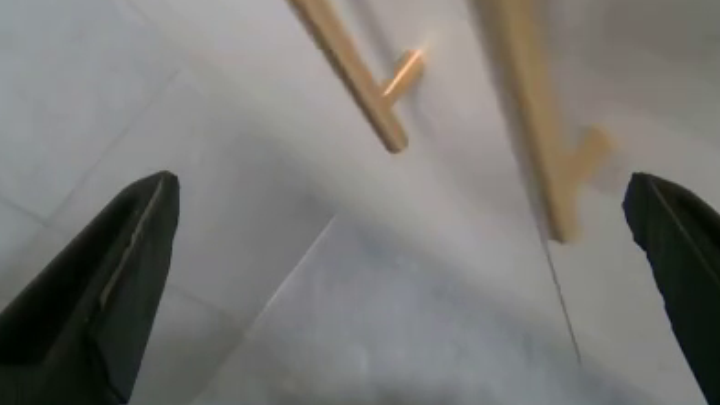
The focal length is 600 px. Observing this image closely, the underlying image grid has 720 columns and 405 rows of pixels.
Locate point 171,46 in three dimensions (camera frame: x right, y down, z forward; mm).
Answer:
(-201, -166, 640)

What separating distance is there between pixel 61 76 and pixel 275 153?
0.944 ft

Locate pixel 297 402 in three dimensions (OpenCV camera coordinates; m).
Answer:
(-0.084, 0.267, 0.803)

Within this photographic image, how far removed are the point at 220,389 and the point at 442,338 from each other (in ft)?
1.114

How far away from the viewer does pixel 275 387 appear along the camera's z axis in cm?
82.6

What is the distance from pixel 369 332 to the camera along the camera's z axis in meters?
0.808

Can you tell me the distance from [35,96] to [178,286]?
0.312m

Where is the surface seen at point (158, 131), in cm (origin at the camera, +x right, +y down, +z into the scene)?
(-22.7, -8.0, 67.6)

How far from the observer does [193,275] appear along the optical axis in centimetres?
79.4

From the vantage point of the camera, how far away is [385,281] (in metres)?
0.828

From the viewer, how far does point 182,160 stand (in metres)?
0.715

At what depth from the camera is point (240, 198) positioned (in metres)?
0.797

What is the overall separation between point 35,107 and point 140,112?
10.4cm

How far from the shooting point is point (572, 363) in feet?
2.311

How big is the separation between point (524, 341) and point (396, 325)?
0.546 ft

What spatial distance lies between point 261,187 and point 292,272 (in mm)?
150

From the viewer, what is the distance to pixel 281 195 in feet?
2.724

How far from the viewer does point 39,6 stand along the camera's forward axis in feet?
1.784
